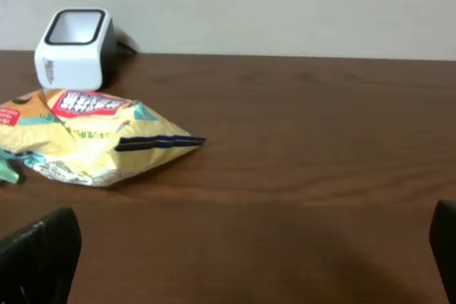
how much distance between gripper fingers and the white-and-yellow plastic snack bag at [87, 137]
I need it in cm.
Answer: My estimate: 27.8cm.
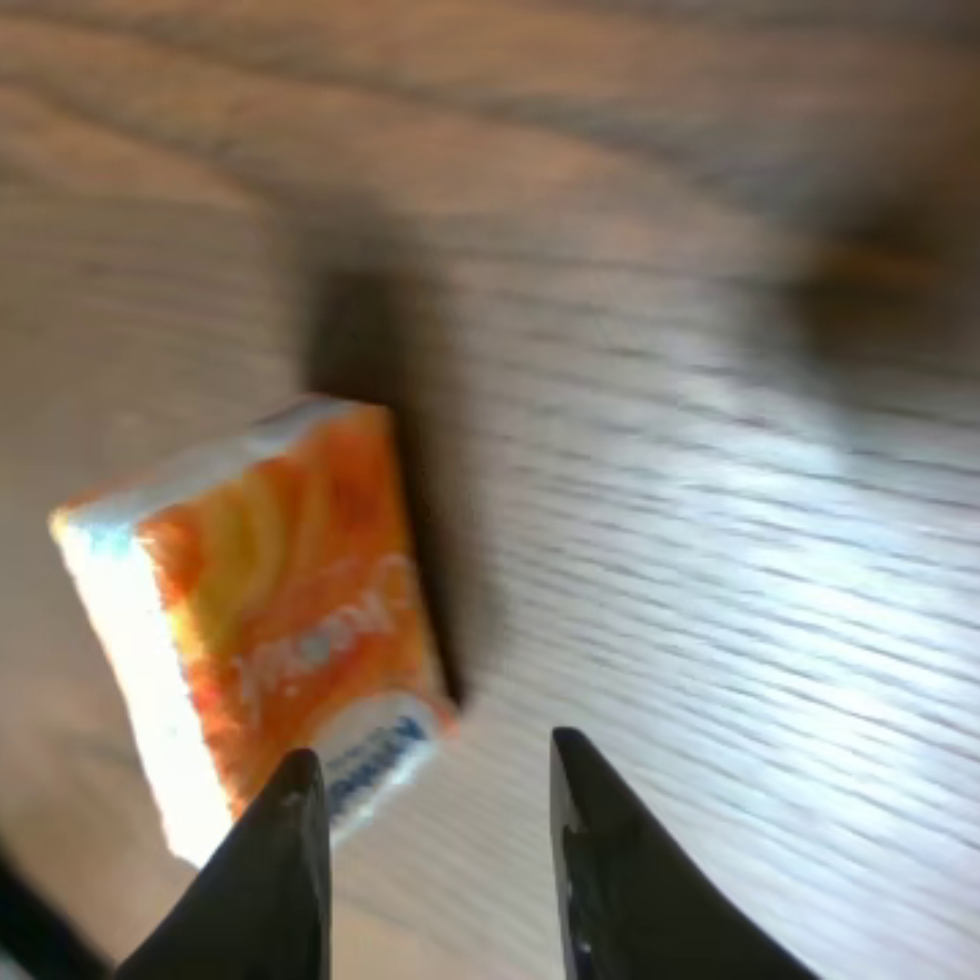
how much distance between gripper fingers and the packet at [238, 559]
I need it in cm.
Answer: My estimate: 5.0cm.
